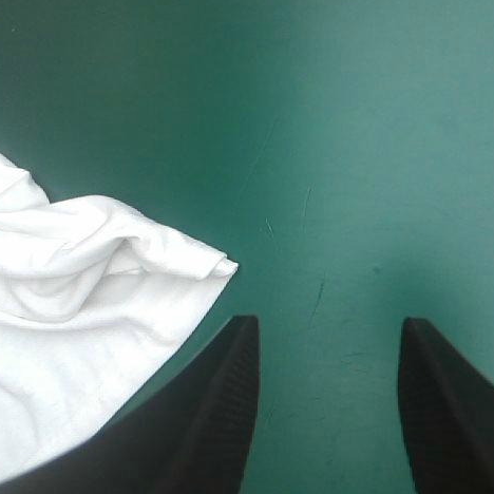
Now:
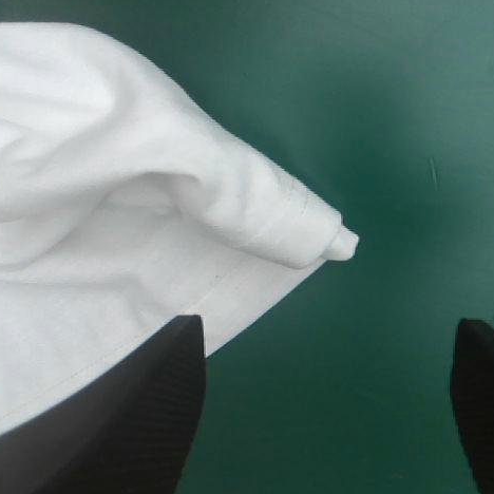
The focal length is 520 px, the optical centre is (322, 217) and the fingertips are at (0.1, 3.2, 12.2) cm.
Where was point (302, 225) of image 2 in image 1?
[200, 257]
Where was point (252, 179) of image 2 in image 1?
[169, 238]
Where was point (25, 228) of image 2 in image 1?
[70, 292]
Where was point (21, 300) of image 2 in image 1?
[71, 340]
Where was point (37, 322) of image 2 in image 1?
[80, 353]
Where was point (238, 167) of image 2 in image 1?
[161, 233]
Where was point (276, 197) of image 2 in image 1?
[183, 246]
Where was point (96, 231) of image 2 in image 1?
[105, 291]
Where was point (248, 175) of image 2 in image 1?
[167, 236]
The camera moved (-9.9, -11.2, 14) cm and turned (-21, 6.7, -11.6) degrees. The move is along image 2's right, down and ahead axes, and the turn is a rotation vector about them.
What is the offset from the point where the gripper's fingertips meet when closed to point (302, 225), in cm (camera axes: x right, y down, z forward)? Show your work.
Same point in image 1: (200, 257)
Lens distortion: small
Without the rotation = (200, 257) rotated by (21, -6.7, 11.6) degrees = (140, 26)
Disparity in y = 26 - 225 = -199 px
Pixels from centre = 26 - 217 = -191 px
Depth = (focal length × move down - pixels from centre × move ahead) / disparity = (520 × (-11.2) - (-191) × 14) / (-199) = (-5824 - (-2674)) / (-199) = -3150 / (-199) = 15.8 cm
Right of the camera = (x - centre x) × depth / focal length = (302 - 322) × 15.8 / 520 = -0.6 cm
Down from the camera = (y - centre y) × depth / focal length = (225 - 217) × 15.8 / 520 = 0.2 cm
From the fingertips = (right, down, depth) - fingertips = (-0.6, 0.2, 15.8) - (0.1, 3.2, 12.2) = (-0.7, -3.0, 3.6) cm
Between the fingers? no
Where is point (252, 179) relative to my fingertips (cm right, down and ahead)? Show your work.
Same point in image 1: (169, 238)
Lens distortion: small
Without the rotation = (169, 238) rotated by (21, -6.7, 11.6) degrees = (106, -4)
Disparity in y = -4 - 179 = -183 px
Pixels from centre = -4 - 217 = -221 px
Depth = (focal length × move down - pixels from centre × move ahead) / disparity = (520 × (-11.2) - (-221) × 14) / (-183) = (-5824 - (-3094)) / (-183) = -2730 / (-183) = 14.9 cm
Right of the camera = (x - centre x) × depth / focal length = (252 - 322) × 14.9 / 520 = -2.0 cm
Down from the camera = (y - centre y) × depth / focal length = (179 - 217) × 14.9 / 520 = -1.1 cm
From the fingertips = (right, down, depth) - fingertips = (-2.0, -1.1, 14.9) - (0.1, 3.2, 12.2) = (-2.1, -4.3, 2.7) cm
Between the fingers? no
